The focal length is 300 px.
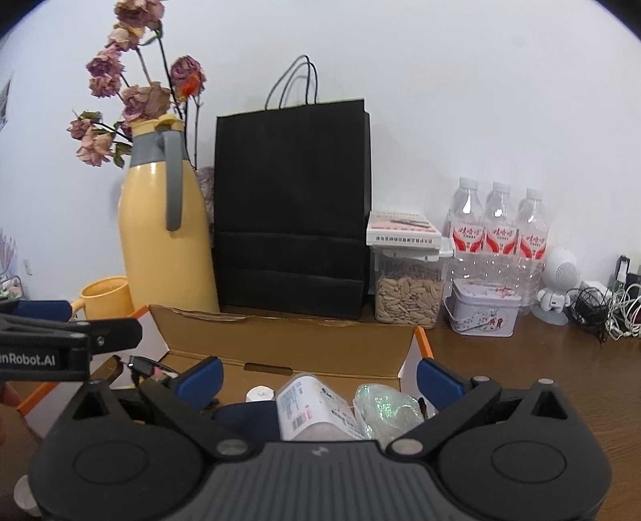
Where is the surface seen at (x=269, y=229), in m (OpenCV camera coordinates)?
(-0.082, -0.094, 0.456)

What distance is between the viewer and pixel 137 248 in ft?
1.13

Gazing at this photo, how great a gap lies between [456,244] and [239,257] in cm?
35.8

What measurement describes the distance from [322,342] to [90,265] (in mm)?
898

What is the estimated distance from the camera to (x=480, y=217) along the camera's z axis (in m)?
0.44

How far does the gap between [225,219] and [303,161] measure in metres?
0.16

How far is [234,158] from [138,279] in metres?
0.24

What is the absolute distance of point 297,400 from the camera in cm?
20.5

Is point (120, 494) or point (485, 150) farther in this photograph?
point (485, 150)

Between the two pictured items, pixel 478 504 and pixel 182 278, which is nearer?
pixel 478 504

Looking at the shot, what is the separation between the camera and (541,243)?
1.309ft

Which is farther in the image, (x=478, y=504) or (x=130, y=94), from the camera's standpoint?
(x=130, y=94)

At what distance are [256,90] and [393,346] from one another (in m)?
0.52

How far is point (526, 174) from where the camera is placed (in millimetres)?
412

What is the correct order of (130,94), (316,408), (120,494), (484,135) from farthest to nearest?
(484,135) > (130,94) > (316,408) > (120,494)

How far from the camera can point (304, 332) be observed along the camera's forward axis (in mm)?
312

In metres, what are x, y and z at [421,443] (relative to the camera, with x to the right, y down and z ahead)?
(0.022, 0.034, 0.057)

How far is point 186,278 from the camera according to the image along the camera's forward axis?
15.01 inches

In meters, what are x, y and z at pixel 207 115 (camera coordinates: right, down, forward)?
(-0.236, -0.361, 0.510)

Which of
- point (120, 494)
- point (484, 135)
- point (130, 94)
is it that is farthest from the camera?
point (484, 135)

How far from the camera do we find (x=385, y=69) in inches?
16.16

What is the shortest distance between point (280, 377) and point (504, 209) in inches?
17.31

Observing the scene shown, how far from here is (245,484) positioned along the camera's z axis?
0.04m
